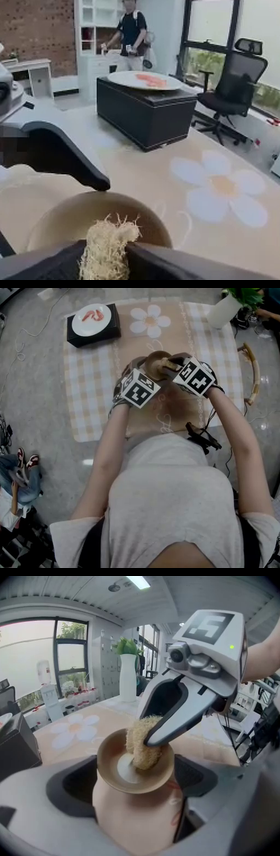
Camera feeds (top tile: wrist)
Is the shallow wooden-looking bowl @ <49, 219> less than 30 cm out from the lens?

Yes.

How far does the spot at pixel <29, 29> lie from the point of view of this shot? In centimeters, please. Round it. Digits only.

221

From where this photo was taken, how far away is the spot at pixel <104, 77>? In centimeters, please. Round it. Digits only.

38

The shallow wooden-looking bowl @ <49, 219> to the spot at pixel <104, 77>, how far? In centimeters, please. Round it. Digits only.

33

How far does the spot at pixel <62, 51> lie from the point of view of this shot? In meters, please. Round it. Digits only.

2.71

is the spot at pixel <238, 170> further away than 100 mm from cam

Yes.

